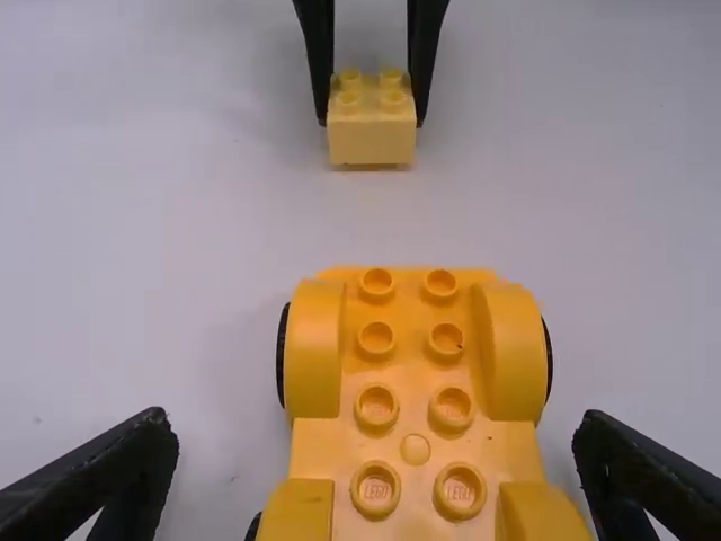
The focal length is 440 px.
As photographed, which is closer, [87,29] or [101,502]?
[101,502]

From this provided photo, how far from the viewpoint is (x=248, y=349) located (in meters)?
0.126

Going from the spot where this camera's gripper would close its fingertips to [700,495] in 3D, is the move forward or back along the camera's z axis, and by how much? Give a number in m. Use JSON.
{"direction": "back", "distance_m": 0.035}

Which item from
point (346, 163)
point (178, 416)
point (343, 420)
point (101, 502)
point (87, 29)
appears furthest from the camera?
point (87, 29)

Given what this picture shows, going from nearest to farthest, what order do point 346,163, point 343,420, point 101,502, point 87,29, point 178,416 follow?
1. point 101,502
2. point 343,420
3. point 178,416
4. point 346,163
5. point 87,29

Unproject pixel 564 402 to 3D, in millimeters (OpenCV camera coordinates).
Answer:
(53, 35, 118)

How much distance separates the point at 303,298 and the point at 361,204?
73 mm

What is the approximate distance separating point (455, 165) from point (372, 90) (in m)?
0.044

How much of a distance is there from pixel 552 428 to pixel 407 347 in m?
0.047

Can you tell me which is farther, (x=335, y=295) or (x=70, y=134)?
(x=70, y=134)

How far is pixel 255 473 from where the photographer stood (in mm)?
106

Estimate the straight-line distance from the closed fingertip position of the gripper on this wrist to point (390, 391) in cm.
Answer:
1.1

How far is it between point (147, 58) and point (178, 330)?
177 millimetres

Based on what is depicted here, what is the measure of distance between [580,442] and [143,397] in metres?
0.108

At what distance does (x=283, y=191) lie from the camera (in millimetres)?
168

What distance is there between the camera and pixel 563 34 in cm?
25.4

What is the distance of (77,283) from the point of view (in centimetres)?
14.0

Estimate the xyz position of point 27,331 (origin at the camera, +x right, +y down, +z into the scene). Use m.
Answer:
(-0.102, 0.017, 0.129)

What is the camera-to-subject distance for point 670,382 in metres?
0.122

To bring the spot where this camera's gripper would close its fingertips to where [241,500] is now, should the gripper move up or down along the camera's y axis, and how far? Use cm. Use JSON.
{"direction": "down", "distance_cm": 1.9}

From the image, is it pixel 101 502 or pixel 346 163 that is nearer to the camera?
pixel 101 502

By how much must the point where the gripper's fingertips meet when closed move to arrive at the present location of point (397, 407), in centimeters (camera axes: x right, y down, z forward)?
(0.5, -0.7, -0.5)

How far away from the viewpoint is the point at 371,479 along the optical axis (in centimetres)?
8.5

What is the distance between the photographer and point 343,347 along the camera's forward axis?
9.9 centimetres

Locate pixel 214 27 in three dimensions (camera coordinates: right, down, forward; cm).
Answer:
(-9.1, -14.4, 25.4)

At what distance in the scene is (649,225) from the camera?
0.159m

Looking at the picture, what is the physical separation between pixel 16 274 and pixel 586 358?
18.0cm
